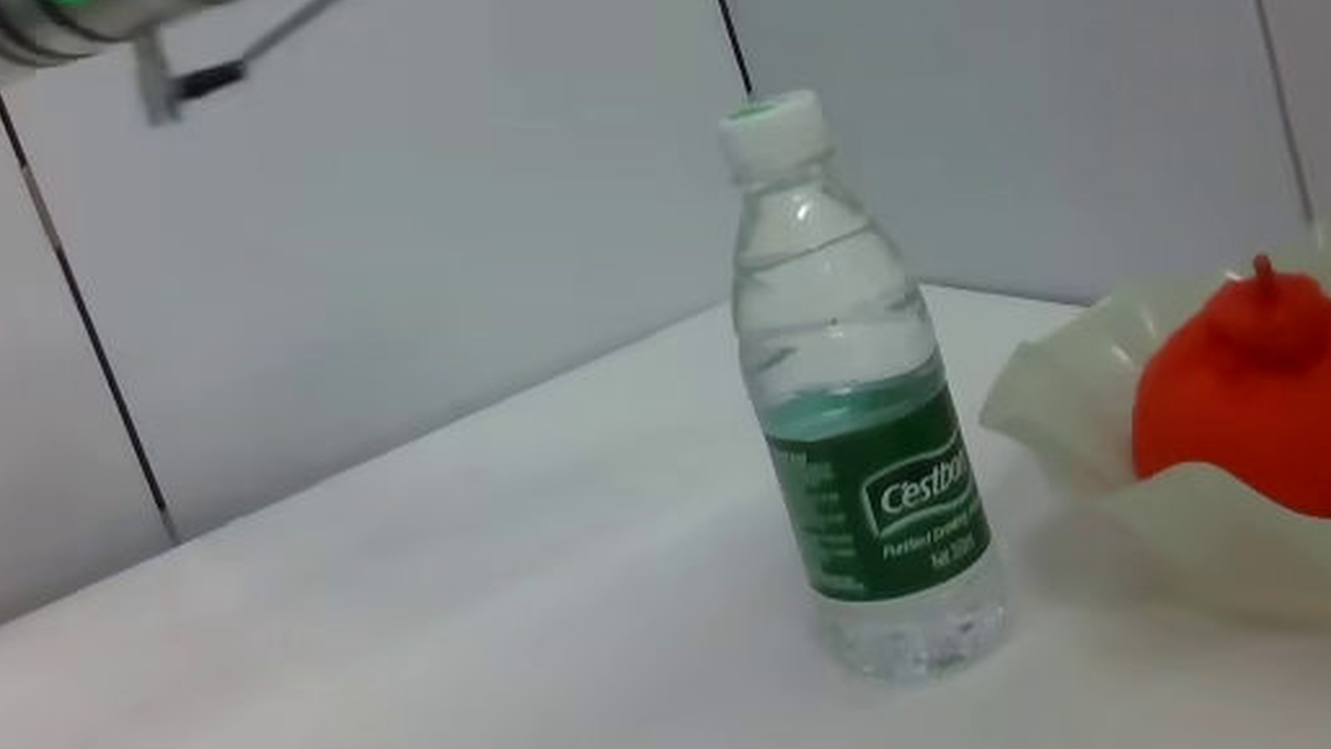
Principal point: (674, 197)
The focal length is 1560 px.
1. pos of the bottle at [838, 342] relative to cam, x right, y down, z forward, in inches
(1.9, 1.6, 17.7)
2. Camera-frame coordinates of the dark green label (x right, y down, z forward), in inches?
(2.4, 3.4, 17.9)
